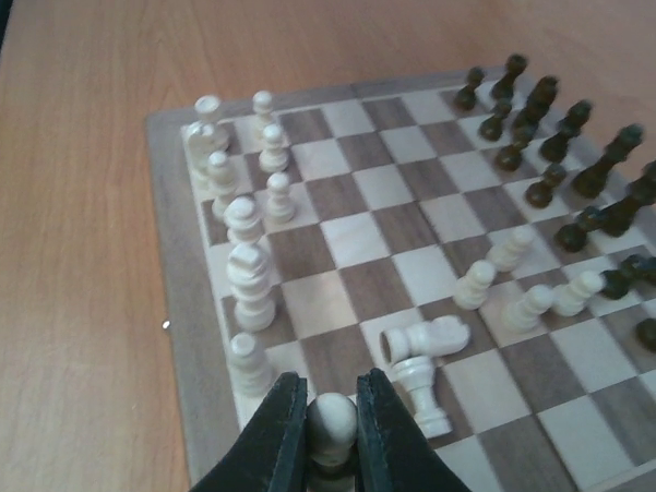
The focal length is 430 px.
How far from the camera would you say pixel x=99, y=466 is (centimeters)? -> Depth: 18.1 centimeters.
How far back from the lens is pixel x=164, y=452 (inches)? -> It's roughly 7.4 inches from the lens.
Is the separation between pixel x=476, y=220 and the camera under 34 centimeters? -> Yes
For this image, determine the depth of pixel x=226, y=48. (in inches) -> I'd estimate 14.2 inches.
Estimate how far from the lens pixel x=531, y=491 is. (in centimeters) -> About 16.7 centimeters.
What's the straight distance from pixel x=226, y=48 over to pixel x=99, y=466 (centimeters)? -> Best guess: 31.8 centimeters.
